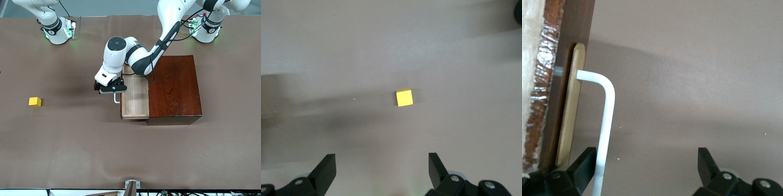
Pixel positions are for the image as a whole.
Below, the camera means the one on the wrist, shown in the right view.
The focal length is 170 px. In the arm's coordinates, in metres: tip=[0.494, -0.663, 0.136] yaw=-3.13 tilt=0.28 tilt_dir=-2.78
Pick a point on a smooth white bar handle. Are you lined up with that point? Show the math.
Smooth white bar handle: at (607, 116)
Where the gripper would land: (632, 127)
Gap right in the picture ≈ -0.034 m
Gap up in the picture ≈ 0.045 m
Picture right, in the arm's axes = (cos(yaw), sin(yaw)) = (cos(-3.13), sin(-3.13)) = (-1.000, -0.012)
Picture up, in the arm's axes = (-sin(yaw), cos(yaw)) = (0.012, -1.000)
Move = gap right × picture right + gap up × picture up = -0.034 × (-1.000, -0.012) + 0.045 × (0.012, -1.000) = (0.035, -0.045) m
New position = tip + move = (0.494, -0.663) + (0.035, -0.045) = (0.529, -0.708) m
Length of the move = √(0.035² + (-0.045)²) = 0.057 m
Lined up (within 0.02 m)? 0.057 ≥ 0.02, so no
